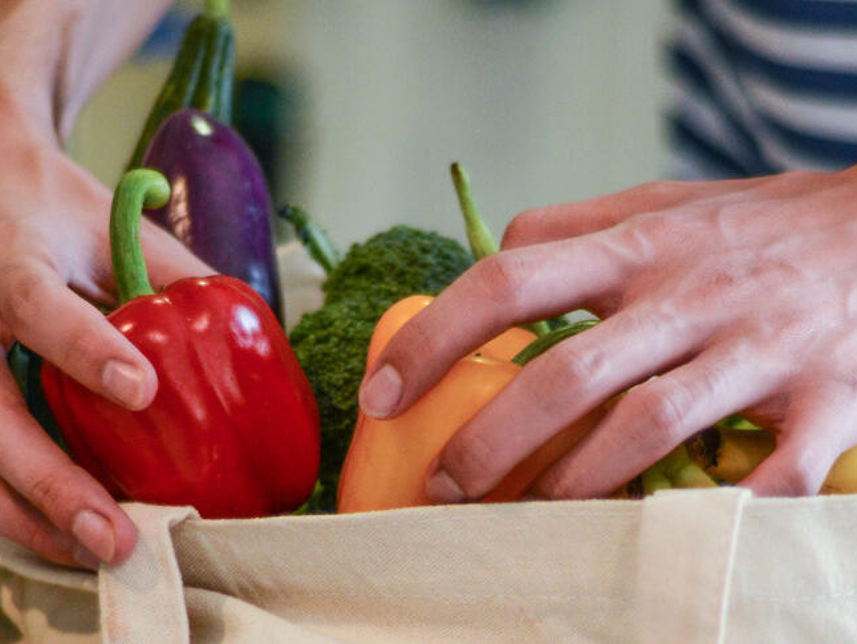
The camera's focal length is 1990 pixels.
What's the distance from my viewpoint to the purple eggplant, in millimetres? 656
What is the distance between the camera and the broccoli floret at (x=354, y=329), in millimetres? 593
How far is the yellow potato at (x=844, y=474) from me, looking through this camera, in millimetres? 502
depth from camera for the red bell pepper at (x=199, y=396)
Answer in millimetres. 540
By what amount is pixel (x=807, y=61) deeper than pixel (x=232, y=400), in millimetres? 274
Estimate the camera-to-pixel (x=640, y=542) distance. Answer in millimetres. 444
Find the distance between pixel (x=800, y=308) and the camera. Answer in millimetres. 494
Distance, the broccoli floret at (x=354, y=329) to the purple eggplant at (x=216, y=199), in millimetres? 88
